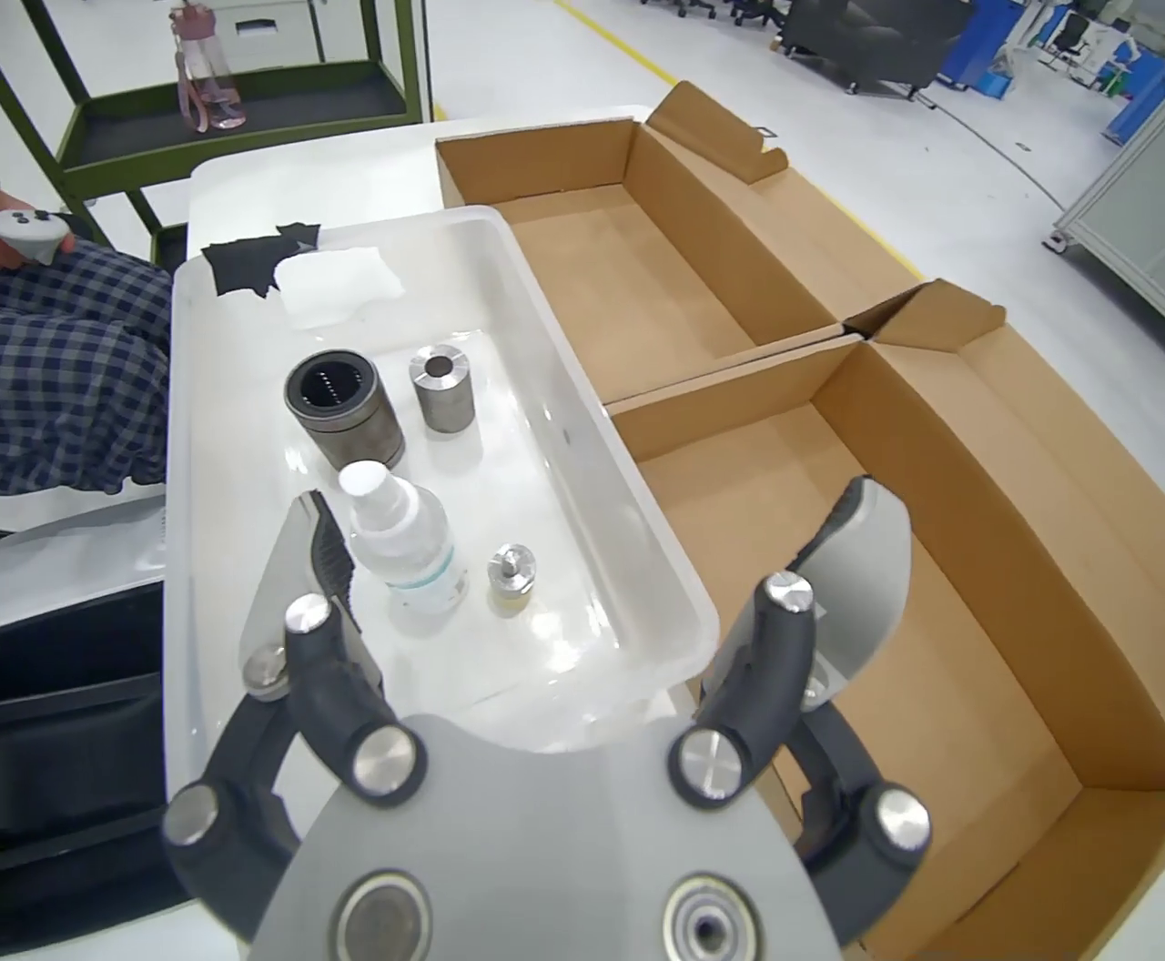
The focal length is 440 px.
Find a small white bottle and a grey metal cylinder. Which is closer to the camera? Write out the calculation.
Small white bottle: pixel (401, 535), depth ≈ 16.5 cm
Grey metal cylinder: pixel (445, 387), depth ≈ 27.2 cm
Depths: 16.5 < 27.2
Closer to the camera: small white bottle
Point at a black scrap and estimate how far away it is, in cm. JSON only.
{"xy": [257, 261], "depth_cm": 25.4}
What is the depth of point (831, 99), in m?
2.598
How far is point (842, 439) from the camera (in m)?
0.332
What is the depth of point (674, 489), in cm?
30.3
